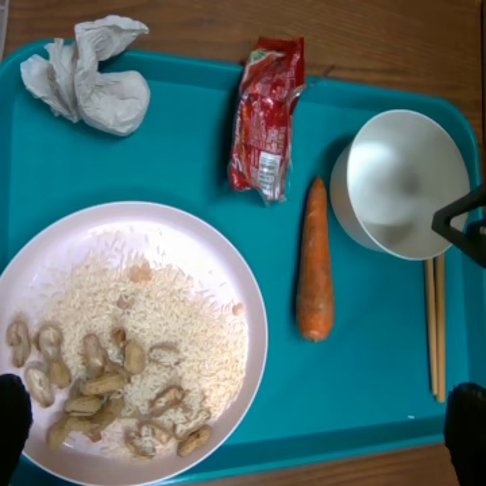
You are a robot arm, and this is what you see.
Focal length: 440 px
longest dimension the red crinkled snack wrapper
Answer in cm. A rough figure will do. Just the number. 12
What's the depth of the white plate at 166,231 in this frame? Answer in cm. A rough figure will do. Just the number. 31
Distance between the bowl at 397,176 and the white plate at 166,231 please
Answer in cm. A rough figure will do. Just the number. 21
